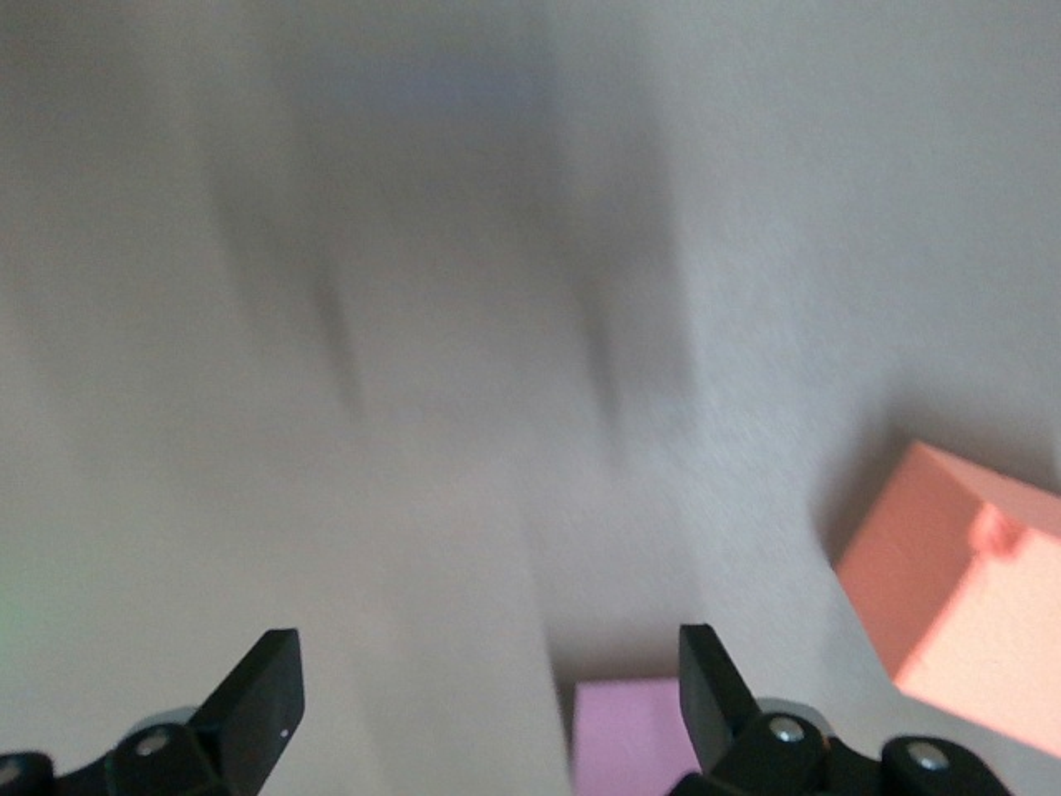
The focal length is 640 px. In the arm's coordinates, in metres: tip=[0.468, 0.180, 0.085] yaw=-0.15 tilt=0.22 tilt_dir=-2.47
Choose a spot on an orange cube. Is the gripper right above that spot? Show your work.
Orange cube: at (970, 587)
Going straight down, the gripper lands at: (538, 492)
Error right in the image ≈ 0.127 m
Error up in the image ≈ 0.004 m
Image right, in the arm's axes = (cos(yaw), sin(yaw)) = (cos(-0.15), sin(-0.15)) = (0.989, -0.149)
Image up, in the arm's axes = (-sin(yaw), cos(yaw)) = (0.149, 0.989)
Move = error right · image right + error up · image up = 0.127 · (0.989, -0.149) + 0.004 · (0.149, 0.989) = (0.126, -0.015) m
Goal = tip + move = (0.468, 0.180) + (0.126, -0.015) = (0.594, 0.165) m
Distance to move = √(0.126² + (-0.015)²) = 0.127 m
Lined up (within 0.02 m)? 0.127 ≥ 0.02, so no
